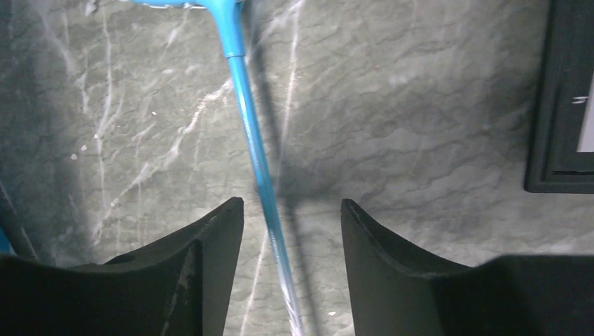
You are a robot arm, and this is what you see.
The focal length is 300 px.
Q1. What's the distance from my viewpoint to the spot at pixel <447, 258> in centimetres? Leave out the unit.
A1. 15.1

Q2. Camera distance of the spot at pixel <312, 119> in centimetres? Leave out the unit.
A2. 14.3

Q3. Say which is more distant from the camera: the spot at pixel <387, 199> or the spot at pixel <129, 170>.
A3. spot at pixel <129, 170>

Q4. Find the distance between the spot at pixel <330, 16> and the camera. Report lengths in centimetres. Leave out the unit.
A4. 12.7

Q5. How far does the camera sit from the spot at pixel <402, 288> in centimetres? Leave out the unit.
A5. 5.7

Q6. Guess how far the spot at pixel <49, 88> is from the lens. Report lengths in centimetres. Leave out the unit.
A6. 16.9

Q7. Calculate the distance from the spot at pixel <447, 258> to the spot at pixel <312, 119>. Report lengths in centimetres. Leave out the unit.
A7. 9.7

